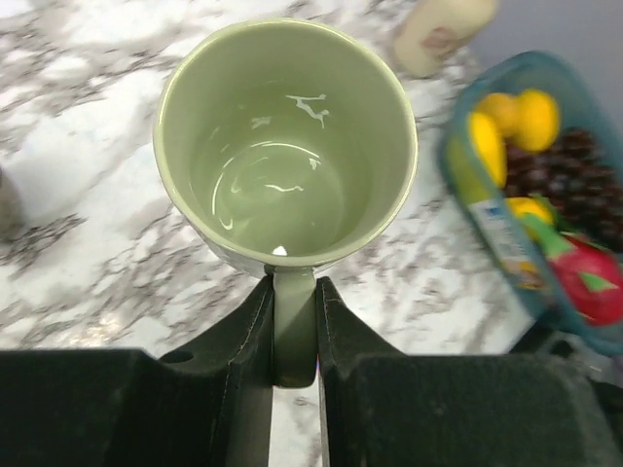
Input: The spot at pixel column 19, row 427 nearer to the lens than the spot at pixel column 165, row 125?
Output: yes
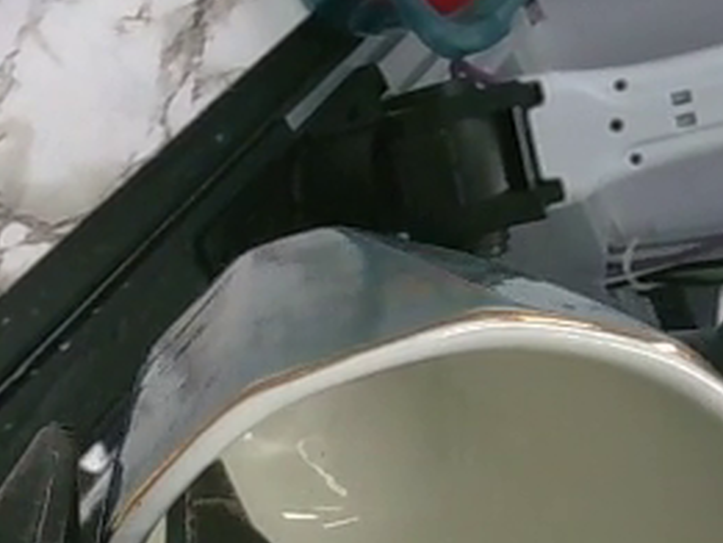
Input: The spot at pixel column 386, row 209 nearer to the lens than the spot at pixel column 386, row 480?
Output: no
